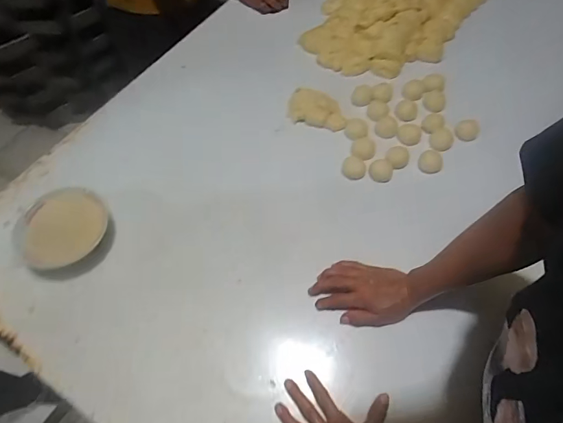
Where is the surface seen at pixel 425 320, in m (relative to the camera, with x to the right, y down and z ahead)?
(0.251, 0.188, 0.654)

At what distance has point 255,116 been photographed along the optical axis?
124.0cm

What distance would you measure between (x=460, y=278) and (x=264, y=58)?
34.70 inches

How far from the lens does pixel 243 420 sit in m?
0.593

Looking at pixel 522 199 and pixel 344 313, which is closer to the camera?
pixel 522 199

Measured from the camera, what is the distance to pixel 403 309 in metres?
0.625

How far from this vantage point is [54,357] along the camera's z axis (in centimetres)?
64.5

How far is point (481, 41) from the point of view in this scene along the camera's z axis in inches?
38.29

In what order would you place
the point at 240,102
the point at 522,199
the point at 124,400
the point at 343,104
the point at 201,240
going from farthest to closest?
the point at 240,102, the point at 343,104, the point at 201,240, the point at 124,400, the point at 522,199

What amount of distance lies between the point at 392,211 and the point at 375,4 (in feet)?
1.772

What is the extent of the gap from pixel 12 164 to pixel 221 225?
1673mm

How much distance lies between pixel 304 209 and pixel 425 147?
0.294 metres

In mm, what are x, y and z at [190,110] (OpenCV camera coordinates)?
(-253, -281, 1083)

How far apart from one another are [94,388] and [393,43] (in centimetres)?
95.4

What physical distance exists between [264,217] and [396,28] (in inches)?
22.64

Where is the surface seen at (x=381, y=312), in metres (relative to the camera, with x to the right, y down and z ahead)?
(0.166, 0.166, 0.626)

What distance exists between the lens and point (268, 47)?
3.736 ft

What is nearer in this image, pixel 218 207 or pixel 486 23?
pixel 218 207

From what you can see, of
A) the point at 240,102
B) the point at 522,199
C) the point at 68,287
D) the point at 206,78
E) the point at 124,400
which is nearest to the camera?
the point at 522,199

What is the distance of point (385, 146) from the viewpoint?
81.8cm

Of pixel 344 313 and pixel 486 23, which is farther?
pixel 486 23

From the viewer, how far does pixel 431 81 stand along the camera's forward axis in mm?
894

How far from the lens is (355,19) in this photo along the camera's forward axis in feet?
3.166
